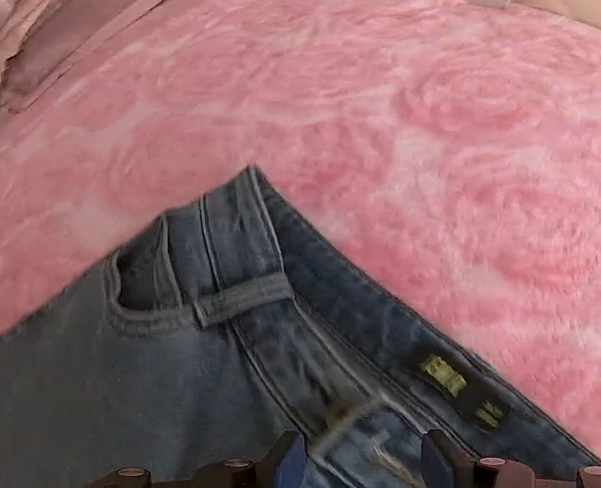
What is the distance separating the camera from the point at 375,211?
0.908ft

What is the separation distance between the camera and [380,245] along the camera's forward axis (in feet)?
0.851

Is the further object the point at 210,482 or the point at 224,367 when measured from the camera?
the point at 224,367

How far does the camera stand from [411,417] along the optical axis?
0.596ft

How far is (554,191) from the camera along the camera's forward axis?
0.254m

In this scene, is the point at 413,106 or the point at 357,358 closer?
the point at 357,358

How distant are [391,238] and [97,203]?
0.767ft

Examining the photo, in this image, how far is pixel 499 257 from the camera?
0.771 feet

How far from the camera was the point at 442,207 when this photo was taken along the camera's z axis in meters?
0.266

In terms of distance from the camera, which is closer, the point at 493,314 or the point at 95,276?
the point at 493,314

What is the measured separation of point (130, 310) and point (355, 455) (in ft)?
0.487

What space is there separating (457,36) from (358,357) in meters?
0.321

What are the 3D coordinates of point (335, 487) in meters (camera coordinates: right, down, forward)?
(0.013, 0.095, 0.169)

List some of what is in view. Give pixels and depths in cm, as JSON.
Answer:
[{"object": "dark label", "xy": [458, 390], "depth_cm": 18.6}, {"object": "folded mauve cloth", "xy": [104, 7], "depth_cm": 55.6}]

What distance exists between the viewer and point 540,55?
34.4cm

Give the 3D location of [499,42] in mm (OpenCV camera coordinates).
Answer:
(166, -185, 366)

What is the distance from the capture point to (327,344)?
0.700 feet

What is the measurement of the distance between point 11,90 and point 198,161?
370 mm
